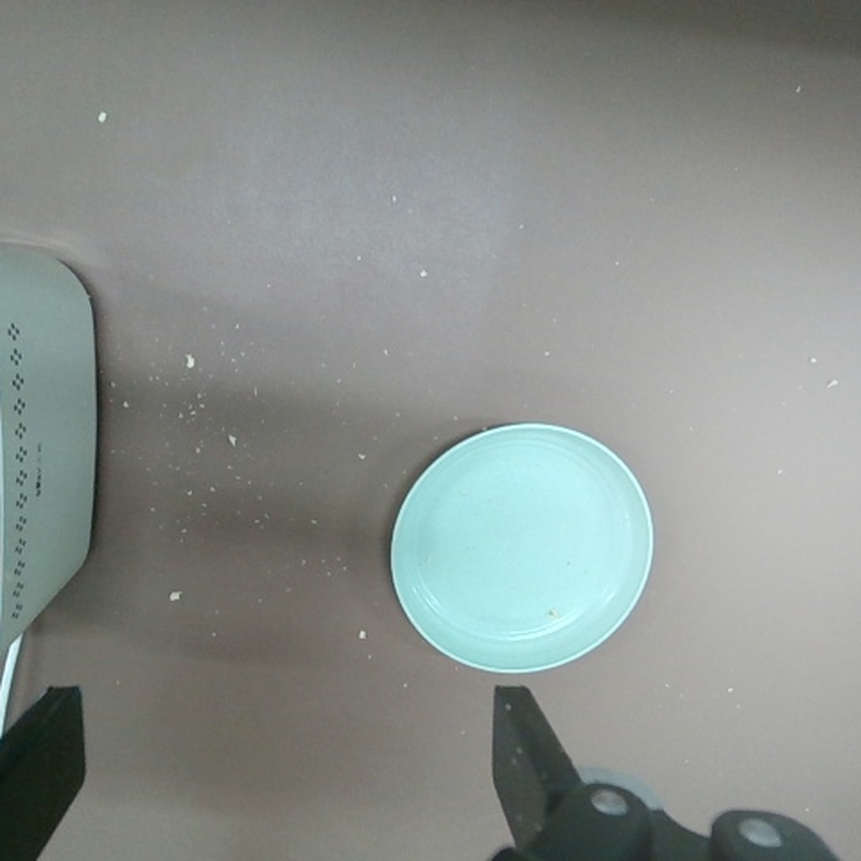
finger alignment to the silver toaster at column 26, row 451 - 6.2 inches to the left and 1.4 inches up
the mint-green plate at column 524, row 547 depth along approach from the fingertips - 14.7 inches
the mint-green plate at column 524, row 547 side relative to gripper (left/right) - right
